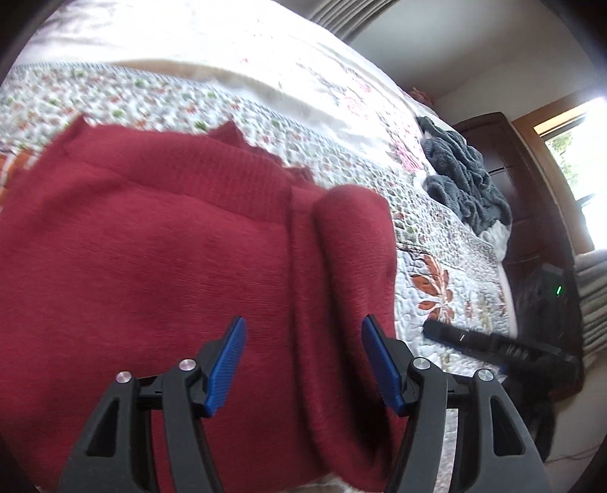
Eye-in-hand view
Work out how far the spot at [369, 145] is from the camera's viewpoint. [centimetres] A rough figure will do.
42 centimeters.
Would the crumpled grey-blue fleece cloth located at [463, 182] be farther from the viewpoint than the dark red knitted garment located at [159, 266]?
Yes.
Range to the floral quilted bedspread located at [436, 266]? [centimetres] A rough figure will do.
38 centimeters.
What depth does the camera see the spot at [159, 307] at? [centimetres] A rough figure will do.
12 centimeters.
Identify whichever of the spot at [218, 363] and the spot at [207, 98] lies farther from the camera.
The spot at [207, 98].
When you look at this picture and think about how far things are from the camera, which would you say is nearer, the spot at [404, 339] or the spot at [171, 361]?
The spot at [171, 361].
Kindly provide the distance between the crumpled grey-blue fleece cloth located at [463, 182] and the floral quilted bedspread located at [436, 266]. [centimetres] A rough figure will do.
55 centimeters.
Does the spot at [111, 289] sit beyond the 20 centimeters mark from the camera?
No.
